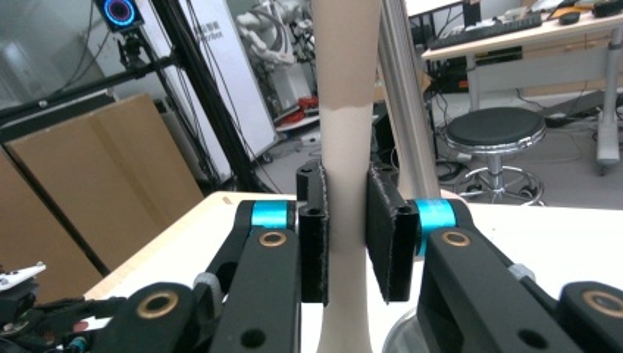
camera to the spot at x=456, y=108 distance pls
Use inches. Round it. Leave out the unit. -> 96
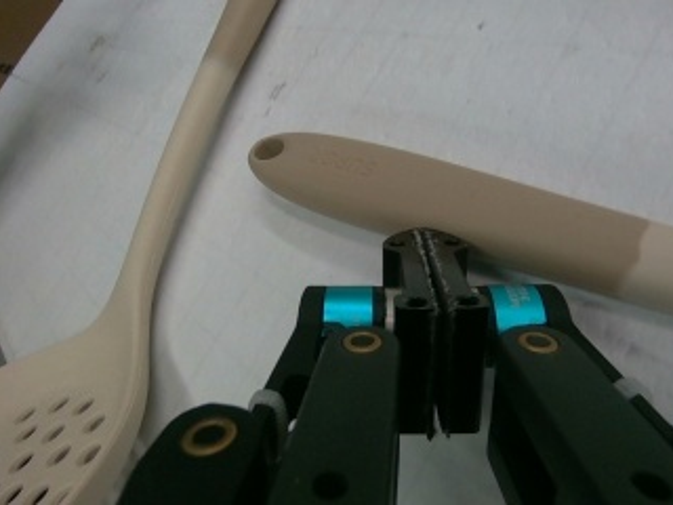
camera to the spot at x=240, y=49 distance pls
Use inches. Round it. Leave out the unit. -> 8
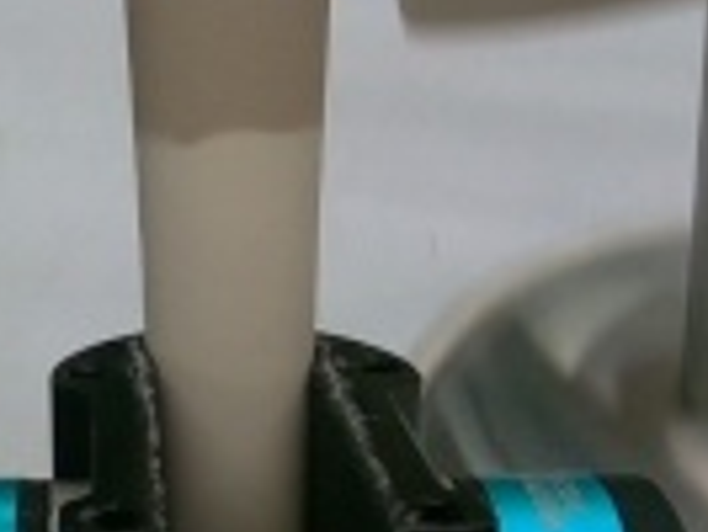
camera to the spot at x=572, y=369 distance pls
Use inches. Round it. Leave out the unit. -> 11
